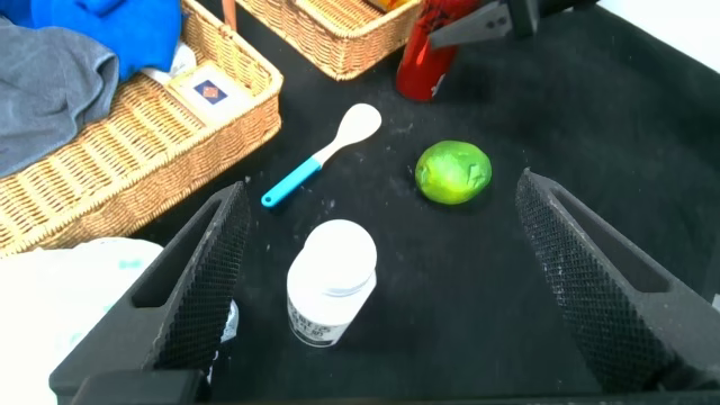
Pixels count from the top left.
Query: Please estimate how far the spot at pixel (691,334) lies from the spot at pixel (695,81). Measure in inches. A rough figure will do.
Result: Taking depth into account, the spot at pixel (691,334) and the spot at pixel (695,81) are 29 in apart.
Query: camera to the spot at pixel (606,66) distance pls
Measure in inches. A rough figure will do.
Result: The spot at pixel (606,66) has a depth from the camera of 22 in.
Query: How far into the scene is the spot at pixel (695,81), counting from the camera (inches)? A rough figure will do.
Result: Measured from the camera, the spot at pixel (695,81) is 23 in away.
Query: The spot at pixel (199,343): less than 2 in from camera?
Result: nope
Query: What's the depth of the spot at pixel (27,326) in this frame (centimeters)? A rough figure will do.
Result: The z-distance from the camera to the spot at pixel (27,326) is 20 cm.
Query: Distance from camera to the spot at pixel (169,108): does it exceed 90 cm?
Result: nope
